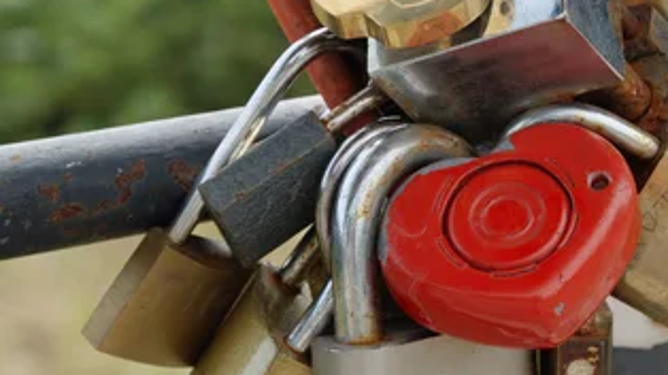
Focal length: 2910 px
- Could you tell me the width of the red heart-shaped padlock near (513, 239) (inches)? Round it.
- ~2in
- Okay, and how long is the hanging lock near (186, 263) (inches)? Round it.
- ~3in
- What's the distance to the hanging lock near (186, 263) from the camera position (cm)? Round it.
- ~60cm
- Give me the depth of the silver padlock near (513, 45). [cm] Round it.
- ~56cm
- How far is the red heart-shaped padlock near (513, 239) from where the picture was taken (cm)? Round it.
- ~56cm
